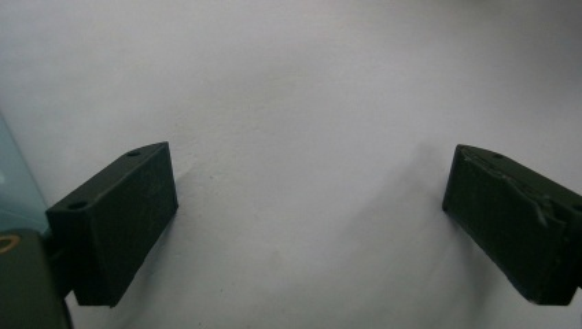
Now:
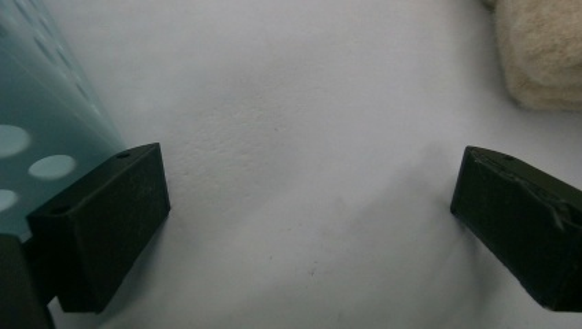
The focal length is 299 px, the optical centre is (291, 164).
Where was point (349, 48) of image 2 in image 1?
[293, 83]
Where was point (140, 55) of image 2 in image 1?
[73, 102]
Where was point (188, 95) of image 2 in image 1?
[122, 144]
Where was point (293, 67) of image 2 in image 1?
[233, 108]
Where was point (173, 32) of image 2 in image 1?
[109, 75]
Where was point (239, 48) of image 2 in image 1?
[177, 89]
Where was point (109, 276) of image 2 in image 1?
on the gripper
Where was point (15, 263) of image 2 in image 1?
on the gripper
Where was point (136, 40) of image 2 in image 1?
[69, 86]
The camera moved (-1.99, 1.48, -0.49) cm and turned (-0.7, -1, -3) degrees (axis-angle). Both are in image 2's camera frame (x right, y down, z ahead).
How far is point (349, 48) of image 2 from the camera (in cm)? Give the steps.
Match in image 1: (293, 83)
Lens distortion: small
Without the rotation = (293, 83) rotated by (0.7, 1, 3) degrees = (303, 79)
Disparity in x = 303 - 349 = -46 px
Pixels from centre = 303 - 291 = 12 px
Depth = (focal length * move right - pixels from centre * move ahead) / disparity = (299 * (-1.99) - 12 * (-0.49)) / (-46) = (-595.01 - (-5.88)) / (-46) = -589.13 / (-46) = 12.8 cm
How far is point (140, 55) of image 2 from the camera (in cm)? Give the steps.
Match in image 1: (73, 102)
Lens distortion: small
Without the rotation = (73, 102) rotated by (0.7, 1, 3) degrees = (84, 88)
Disparity in x = 84 - 140 = -56 px
Pixels from centre = 84 - 291 = -207 px
Depth = (focal length * move right - pixels from centre * move ahead) / disparity = (299 * (-1.99) - (-207) * (-0.49)) / (-56) = (-595.01 - 101.43) / (-56) = -696.44 / (-56) = 12.4 cm
